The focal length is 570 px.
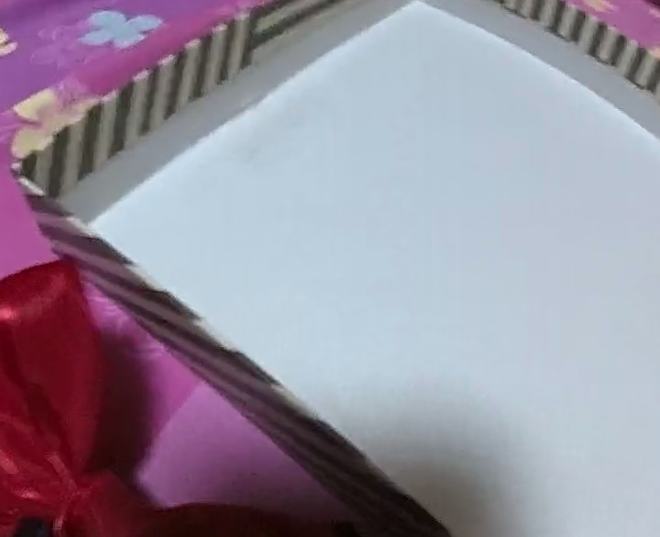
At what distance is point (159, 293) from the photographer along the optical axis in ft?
0.361

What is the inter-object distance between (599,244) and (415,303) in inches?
3.15

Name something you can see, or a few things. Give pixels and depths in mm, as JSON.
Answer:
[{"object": "shiny red satin bow", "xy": [105, 495], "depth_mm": 101}]

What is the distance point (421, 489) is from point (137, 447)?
0.238ft

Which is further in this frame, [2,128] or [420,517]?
[2,128]

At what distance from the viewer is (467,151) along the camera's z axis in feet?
0.664

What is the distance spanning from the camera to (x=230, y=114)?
0.197 metres

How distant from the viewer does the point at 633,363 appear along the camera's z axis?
0.523 ft

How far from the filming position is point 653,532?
12.9cm

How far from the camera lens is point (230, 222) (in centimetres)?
17.1

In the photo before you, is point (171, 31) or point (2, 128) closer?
point (2, 128)

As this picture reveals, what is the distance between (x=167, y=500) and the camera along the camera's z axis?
122 millimetres

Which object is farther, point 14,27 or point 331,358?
point 14,27

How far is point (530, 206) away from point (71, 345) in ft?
0.510

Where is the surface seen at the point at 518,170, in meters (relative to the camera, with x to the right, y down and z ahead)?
(0.071, -0.038, 0.200)

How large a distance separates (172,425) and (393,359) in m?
0.061

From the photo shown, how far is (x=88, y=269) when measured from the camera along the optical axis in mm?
143

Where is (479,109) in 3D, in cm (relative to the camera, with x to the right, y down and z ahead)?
(6.3, -6.6, 21.9)
